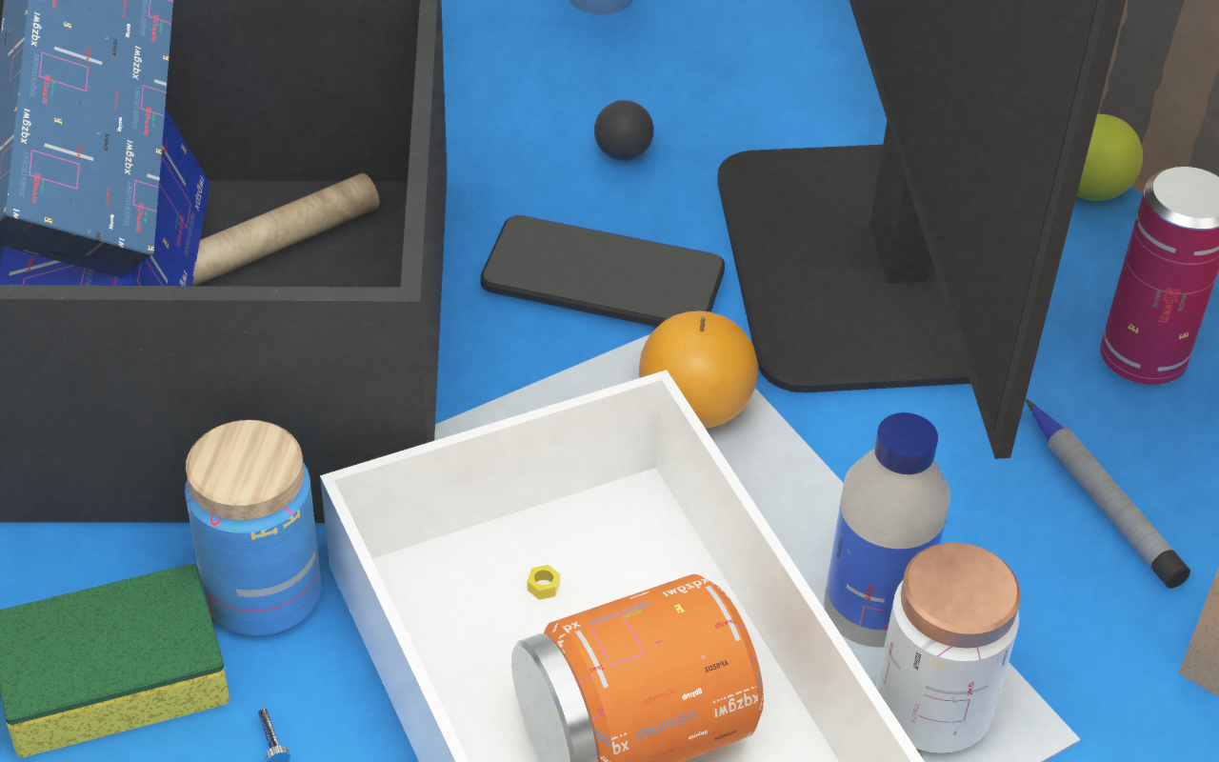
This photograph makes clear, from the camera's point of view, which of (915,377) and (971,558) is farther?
(915,377)

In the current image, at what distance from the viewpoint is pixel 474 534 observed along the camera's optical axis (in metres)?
1.143

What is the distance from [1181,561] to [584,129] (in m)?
0.506

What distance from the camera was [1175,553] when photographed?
1.137 metres

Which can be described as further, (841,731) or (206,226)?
(206,226)

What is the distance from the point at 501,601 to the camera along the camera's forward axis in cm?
111.1

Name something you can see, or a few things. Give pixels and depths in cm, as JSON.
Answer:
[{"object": "sponge", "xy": [109, 660], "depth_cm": 103.9}, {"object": "phone", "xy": [600, 271], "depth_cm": 128.9}]

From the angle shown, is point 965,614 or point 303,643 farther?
point 303,643

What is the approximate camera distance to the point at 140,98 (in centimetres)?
115.1

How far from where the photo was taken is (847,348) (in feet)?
4.098

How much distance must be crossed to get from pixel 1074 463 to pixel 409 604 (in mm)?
389

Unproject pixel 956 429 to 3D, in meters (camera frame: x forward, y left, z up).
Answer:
(1.218, -0.205, -0.028)

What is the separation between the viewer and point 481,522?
1148 millimetres

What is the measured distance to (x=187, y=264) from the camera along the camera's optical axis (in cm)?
123.2

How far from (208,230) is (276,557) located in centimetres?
33.3

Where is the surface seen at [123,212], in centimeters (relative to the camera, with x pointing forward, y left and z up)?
(112.2, 26.4, 9.1)

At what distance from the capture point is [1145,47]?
136.3 centimetres

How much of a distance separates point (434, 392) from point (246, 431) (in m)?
0.169
